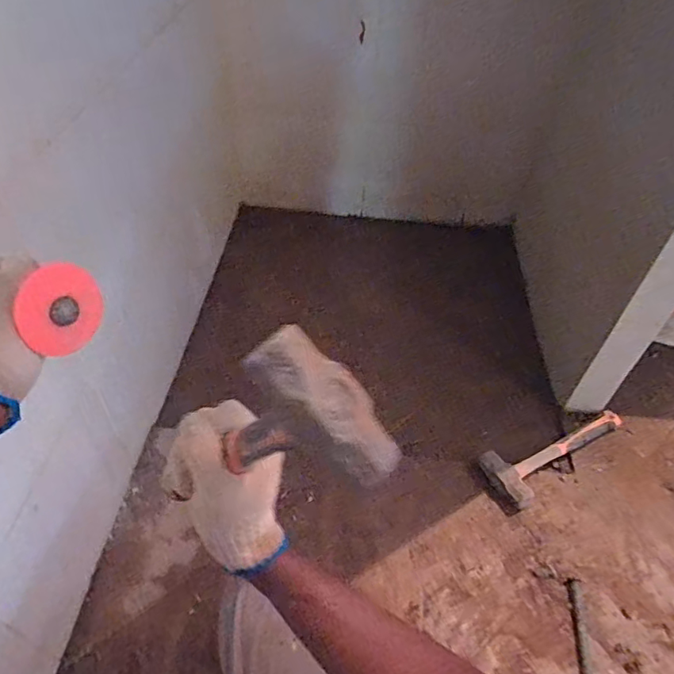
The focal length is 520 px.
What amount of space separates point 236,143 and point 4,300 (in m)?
1.184

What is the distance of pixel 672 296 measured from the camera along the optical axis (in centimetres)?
87.4

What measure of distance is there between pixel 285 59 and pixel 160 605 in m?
1.258

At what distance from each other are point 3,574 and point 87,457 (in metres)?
0.219

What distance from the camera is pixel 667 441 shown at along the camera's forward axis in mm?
1137

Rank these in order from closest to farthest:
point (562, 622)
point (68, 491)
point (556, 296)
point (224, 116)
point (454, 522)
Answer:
point (68, 491) < point (562, 622) < point (454, 522) < point (556, 296) < point (224, 116)

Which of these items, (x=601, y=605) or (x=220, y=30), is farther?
(x=220, y=30)

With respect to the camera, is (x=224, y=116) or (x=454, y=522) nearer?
(x=454, y=522)

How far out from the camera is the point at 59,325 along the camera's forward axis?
1.428 feet

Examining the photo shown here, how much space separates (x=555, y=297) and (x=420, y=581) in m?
0.659

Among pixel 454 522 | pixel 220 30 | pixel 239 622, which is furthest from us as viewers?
pixel 220 30

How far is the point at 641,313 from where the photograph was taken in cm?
92.5

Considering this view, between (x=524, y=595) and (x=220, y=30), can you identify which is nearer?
(x=524, y=595)

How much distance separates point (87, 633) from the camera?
837 millimetres

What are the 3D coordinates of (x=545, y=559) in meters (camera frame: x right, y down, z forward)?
(0.388, 0.413, 0.962)

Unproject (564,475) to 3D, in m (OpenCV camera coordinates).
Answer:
(0.476, 0.289, 1.082)

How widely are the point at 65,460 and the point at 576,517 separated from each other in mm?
928

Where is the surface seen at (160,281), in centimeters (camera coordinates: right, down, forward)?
(-38.5, -12.2, 113.2)

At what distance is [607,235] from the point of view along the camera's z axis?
916mm

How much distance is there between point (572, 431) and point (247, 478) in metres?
0.941

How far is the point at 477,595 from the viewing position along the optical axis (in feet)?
2.971

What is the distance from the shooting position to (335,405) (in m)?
0.298

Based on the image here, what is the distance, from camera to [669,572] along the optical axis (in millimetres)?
950
